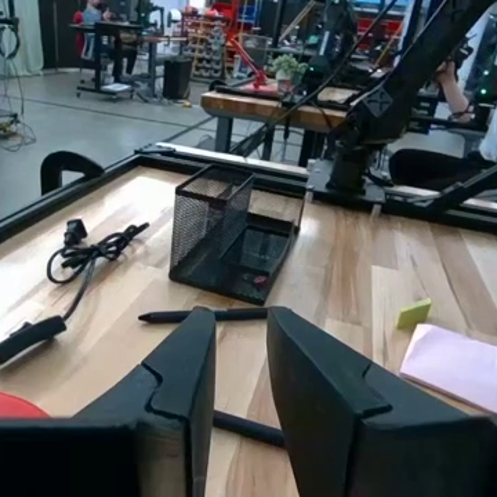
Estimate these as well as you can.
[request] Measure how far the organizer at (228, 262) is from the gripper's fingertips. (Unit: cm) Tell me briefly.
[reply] About 38.0cm straight-line.
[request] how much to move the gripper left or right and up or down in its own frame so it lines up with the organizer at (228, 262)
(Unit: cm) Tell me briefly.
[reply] Move the gripper 1.2cm to the right and 12.1cm down.
